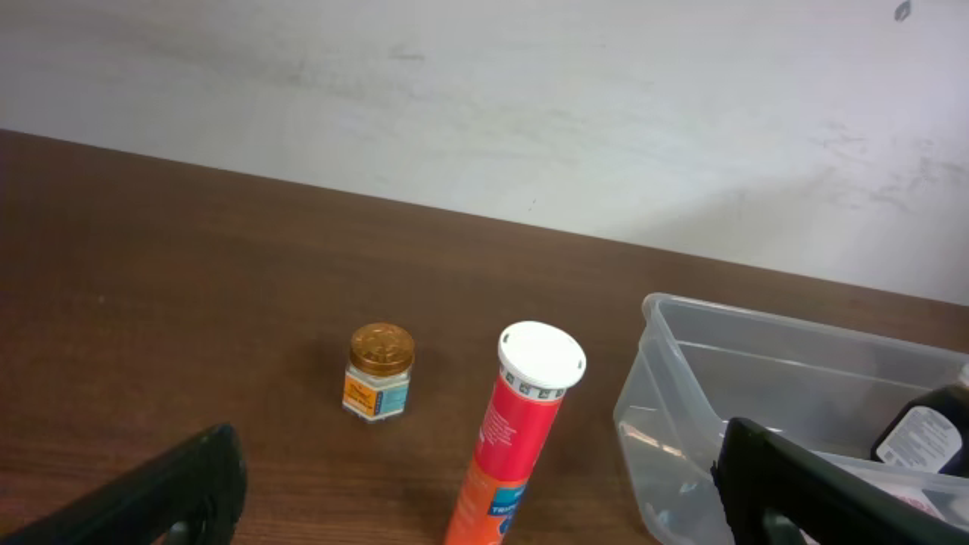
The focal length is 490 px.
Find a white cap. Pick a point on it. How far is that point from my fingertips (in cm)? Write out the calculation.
Where the fingertips would meet: pixel (480, 447), depth ≈ 9.5 cm
White cap: pixel (539, 353), depth ≈ 18.4 cm
Forward = object depth - fingertip depth = 18.4 - 9.5 = 8.9 cm
Right of the fingertips ≈ 2.1 cm
Down from the fingertips ≈ -0.4 cm
Straight-line distance = √(forward² + right² + down²) = √(8.9² + 2.1² + (-0.4)²) = 9.2 cm
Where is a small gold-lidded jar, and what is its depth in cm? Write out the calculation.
Position in the image: (382, 342)
Edge pixels: (371, 421), (386, 324)
Span in the image = √((386 - 371)² + (421 - 324)²) = 98 px
Physical span ≈ 6.2 cm
Depth = focal length · physical span / span in the image = 490 · 6.2 / 98 = 31.0 cm
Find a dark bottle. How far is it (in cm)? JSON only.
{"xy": [924, 441], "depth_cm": 34.2}
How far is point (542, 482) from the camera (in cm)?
30.5
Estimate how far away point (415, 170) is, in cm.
60.5
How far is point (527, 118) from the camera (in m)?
0.581
